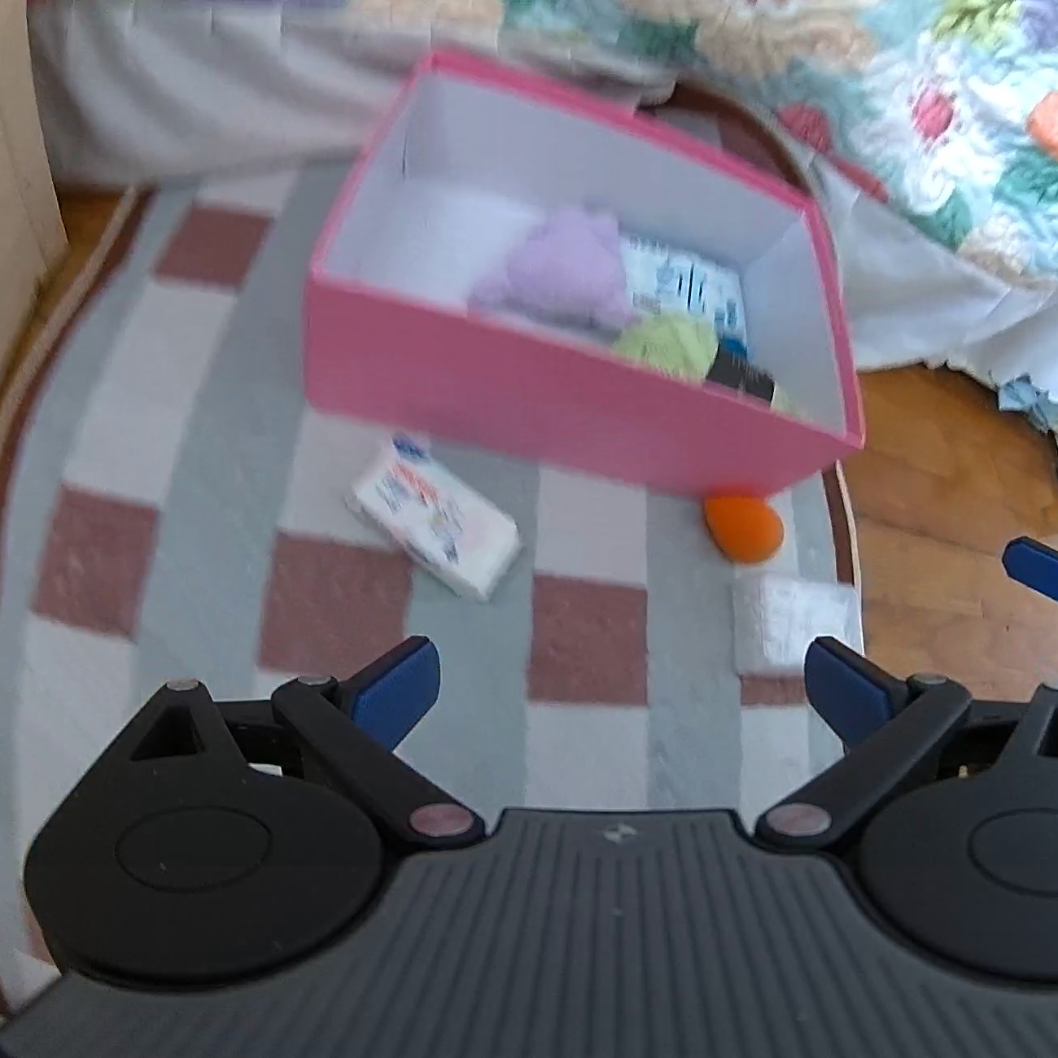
**Question:** Suppose a gust pushed the white packet located at (794, 619) rightward in the camera's view. Would that bring it nearer to the white tissue pack located at (436, 530) side to side?
**Answer:** No

**Question:** If the two vertical halves of the frame changed places, would the orange egg-shaped sponge be found to the right of the centre line?
**Answer:** No

**Question:** Would a gripper moving from the green yarn ball to the white tissue pack located at (436, 530) need to go leftward in the frame?
**Answer:** Yes

**Question:** Which edge should a side-to-side scan start from, left or right, if the orange egg-shaped sponge is meant to come ahead of the purple plush?
**Answer:** Right

**Question:** Does dragging the white packet located at (794, 619) leftward take it away from the middle of the image?
**Answer:** No

